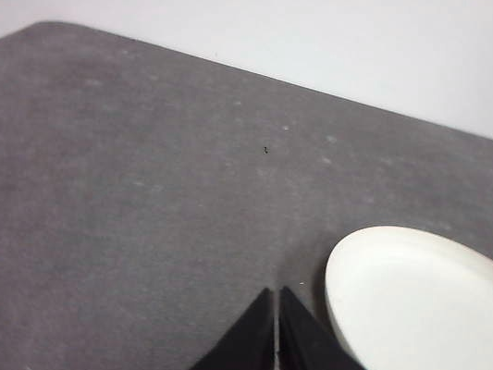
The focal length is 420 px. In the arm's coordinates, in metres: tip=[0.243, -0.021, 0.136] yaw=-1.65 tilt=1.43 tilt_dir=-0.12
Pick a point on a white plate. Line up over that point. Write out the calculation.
White plate: pixel (437, 327)
Spot straight below the gripper: below the image
Gap right in the image ≈ 0.154 m
Gap up in the image ≈ 0.135 m
Image right, in the arm's axes = (cos(yaw), sin(yaw)) = (cos(-1.65), sin(-1.65)) = (-0.079, -0.997)
Image up, in the arm's axes = (-sin(yaw), cos(yaw)) = (0.997, -0.079)
Move = gap right × image right + gap up × image up = 0.154 × (-0.079, -0.997) + 0.135 × (0.997, -0.079) = (0.122, -0.164) m
Goal = tip + move = (0.243, -0.021) + (0.122, -0.164) = (0.365, -0.185) m
Distance to move = √(0.122² + (-0.164)²) = 0.204 m
Lined up before moving (within 0.02 m)? 0.204 ≥ 0.02, so no
